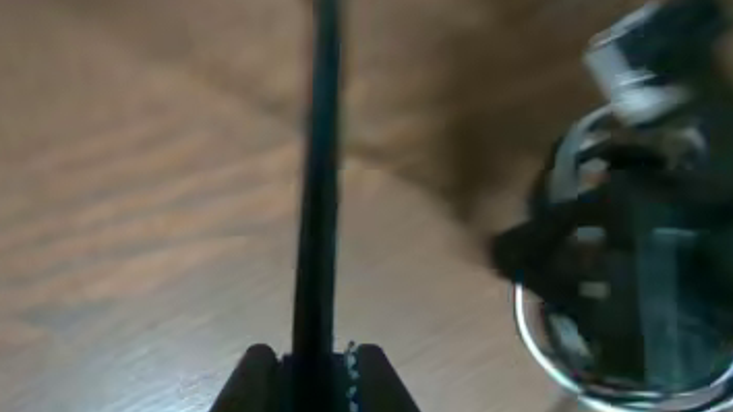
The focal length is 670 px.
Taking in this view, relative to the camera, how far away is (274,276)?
316 millimetres

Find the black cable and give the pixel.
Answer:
(317, 145)

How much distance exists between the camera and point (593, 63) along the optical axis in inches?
15.12

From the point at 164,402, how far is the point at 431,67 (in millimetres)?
206

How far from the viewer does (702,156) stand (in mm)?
253

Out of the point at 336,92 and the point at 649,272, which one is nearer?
the point at 649,272

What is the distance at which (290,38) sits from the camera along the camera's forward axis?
1.054ft

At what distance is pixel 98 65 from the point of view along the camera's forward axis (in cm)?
28.9

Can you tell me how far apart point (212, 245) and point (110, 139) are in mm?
66

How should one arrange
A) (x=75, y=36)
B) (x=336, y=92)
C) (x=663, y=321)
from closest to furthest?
(x=663, y=321) < (x=75, y=36) < (x=336, y=92)

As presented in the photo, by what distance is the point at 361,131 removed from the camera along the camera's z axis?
33.3 centimetres

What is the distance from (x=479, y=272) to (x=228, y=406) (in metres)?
0.288

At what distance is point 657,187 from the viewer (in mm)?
240

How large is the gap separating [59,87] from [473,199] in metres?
0.208

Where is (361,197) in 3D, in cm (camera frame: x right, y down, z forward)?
(-0.3, -0.5, 33.3)

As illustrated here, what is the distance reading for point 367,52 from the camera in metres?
0.336

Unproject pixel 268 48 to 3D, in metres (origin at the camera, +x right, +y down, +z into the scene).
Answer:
(-0.048, -0.076, 0.317)

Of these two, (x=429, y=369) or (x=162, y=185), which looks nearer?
(x=162, y=185)
